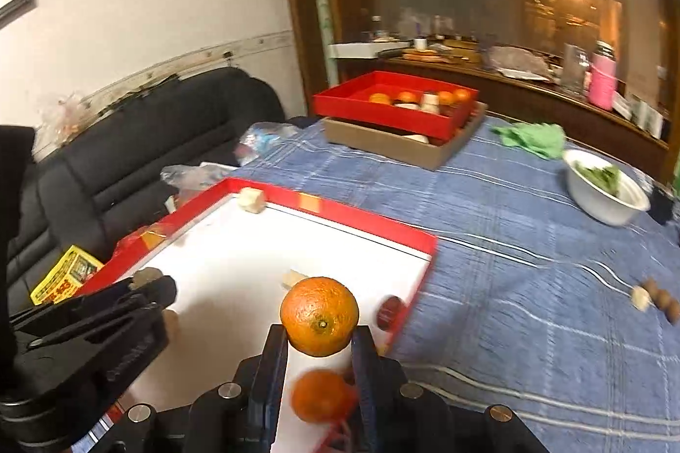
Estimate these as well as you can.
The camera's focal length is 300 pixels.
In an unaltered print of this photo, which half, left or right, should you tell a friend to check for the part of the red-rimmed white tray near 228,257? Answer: left
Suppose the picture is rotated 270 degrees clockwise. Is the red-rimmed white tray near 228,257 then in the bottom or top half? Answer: bottom
